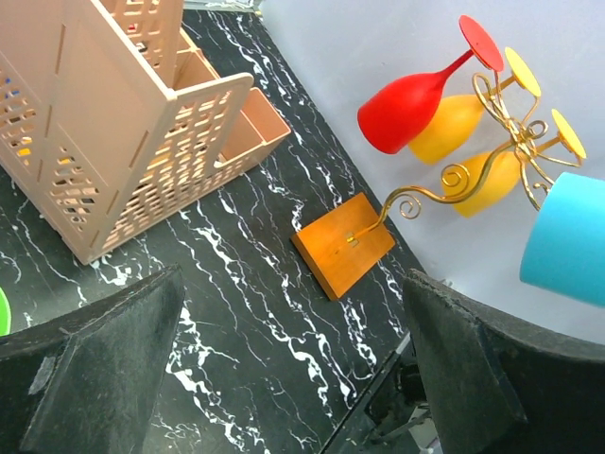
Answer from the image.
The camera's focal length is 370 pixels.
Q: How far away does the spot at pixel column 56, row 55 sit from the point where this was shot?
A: 23.5cm.
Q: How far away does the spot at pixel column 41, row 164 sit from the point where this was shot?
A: 32.7cm.
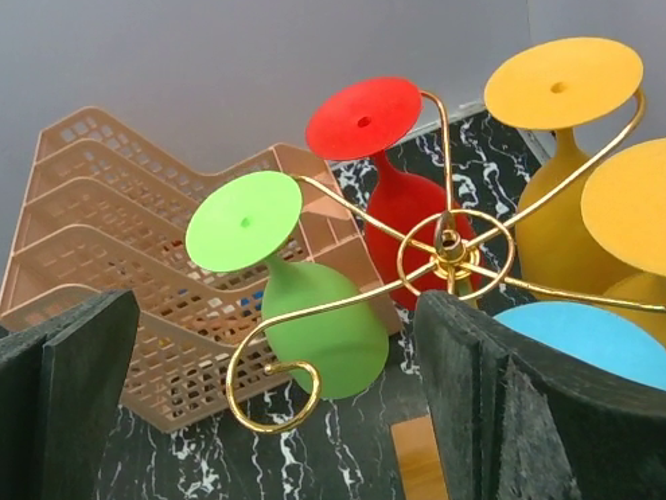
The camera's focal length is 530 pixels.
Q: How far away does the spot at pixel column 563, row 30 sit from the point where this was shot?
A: 62.7cm.
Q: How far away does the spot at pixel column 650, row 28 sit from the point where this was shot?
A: 42.2cm.
